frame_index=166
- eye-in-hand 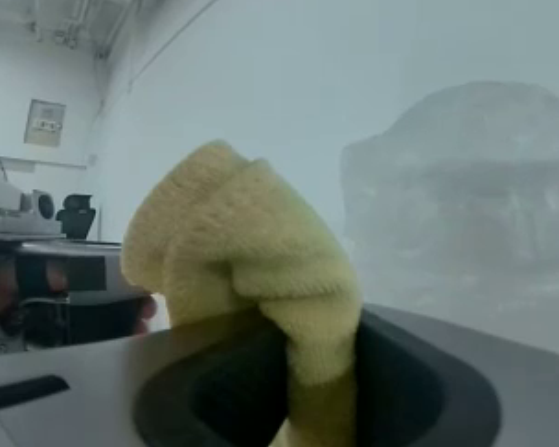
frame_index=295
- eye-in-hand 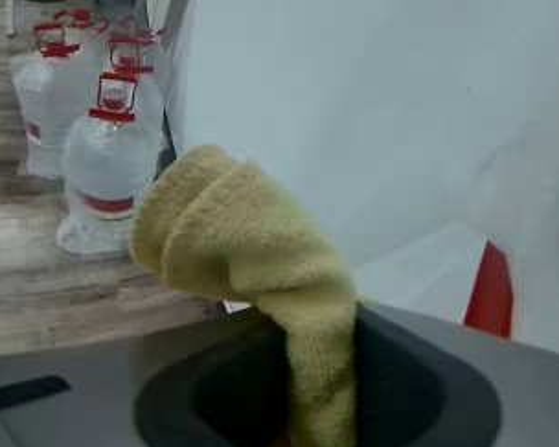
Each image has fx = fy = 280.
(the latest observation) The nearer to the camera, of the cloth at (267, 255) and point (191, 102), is the cloth at (267, 255).
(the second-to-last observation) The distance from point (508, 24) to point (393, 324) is 486 mm.
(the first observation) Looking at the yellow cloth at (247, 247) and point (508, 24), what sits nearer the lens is the yellow cloth at (247, 247).
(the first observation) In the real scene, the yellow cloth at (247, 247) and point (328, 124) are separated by 518 mm, point to point.
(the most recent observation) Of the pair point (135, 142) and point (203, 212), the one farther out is point (135, 142).
